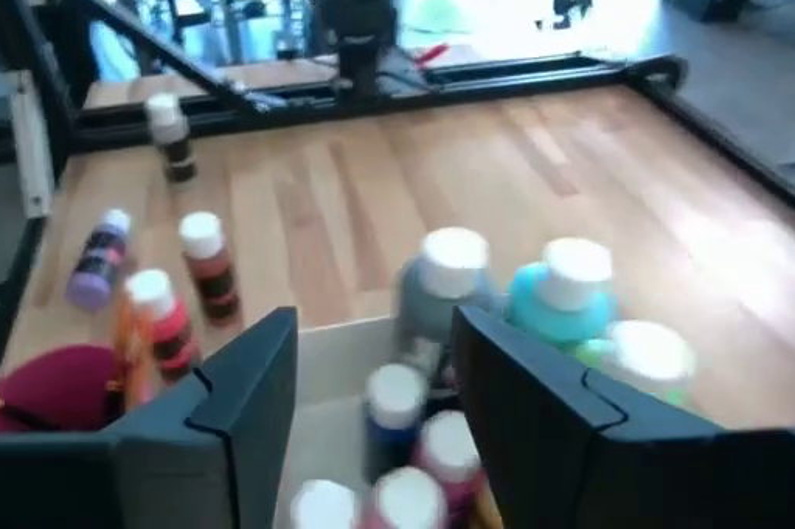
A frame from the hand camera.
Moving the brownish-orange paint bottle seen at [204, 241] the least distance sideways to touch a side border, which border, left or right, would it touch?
Left.
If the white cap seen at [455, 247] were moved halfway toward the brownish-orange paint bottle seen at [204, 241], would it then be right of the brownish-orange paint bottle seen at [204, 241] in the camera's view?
Yes.
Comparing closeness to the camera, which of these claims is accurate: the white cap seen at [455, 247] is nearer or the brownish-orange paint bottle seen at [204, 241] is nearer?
The white cap is nearer.
